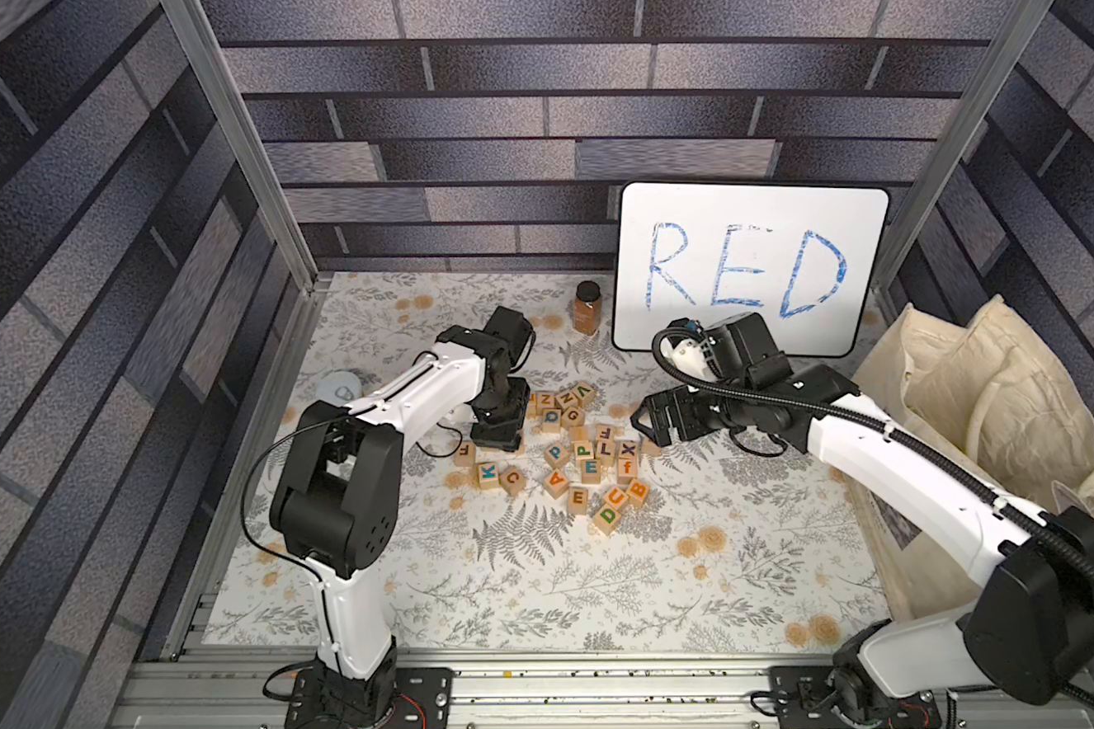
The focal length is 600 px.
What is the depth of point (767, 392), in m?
0.605
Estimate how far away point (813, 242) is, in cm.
95.6
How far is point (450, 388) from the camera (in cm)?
64.2
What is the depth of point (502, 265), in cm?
126.7
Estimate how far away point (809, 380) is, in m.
0.597
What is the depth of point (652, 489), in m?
0.940
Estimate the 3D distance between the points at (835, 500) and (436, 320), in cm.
76.4
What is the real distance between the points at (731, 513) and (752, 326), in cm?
39.5
